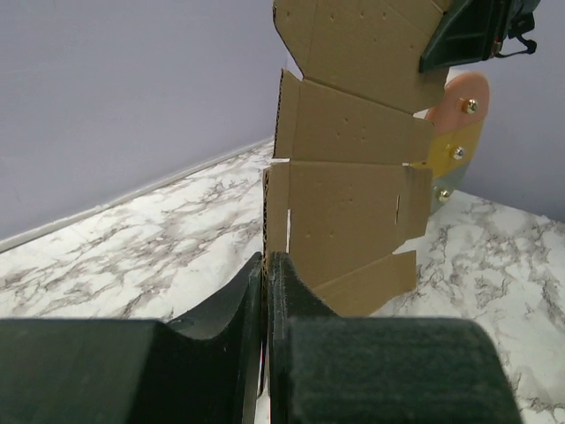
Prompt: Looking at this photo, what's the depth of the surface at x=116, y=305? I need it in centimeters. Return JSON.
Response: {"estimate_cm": 43.7}

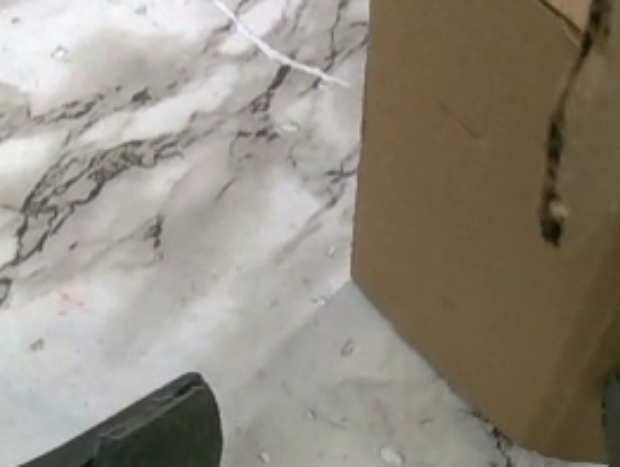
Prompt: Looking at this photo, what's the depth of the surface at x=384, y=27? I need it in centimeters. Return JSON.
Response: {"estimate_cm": 14.0}

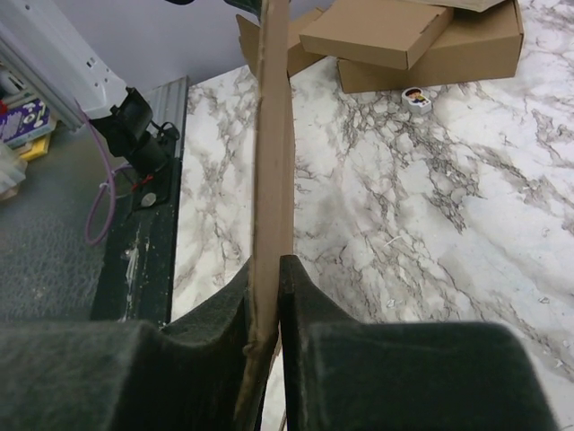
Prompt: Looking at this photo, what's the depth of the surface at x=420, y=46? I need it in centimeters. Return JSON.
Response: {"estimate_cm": 49.5}

